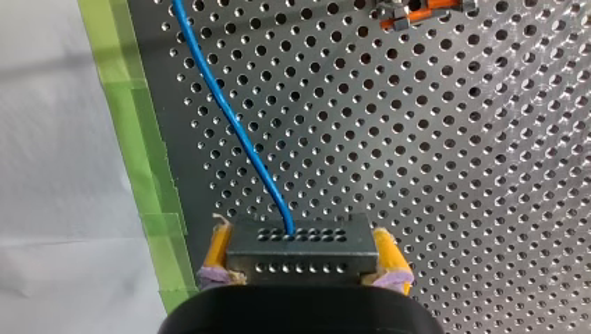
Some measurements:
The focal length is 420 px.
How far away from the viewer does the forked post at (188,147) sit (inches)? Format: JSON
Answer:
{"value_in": null}
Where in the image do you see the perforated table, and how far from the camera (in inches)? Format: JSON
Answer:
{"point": [431, 173], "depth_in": 14.3}
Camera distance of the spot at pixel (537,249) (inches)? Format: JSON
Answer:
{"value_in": 15.1}
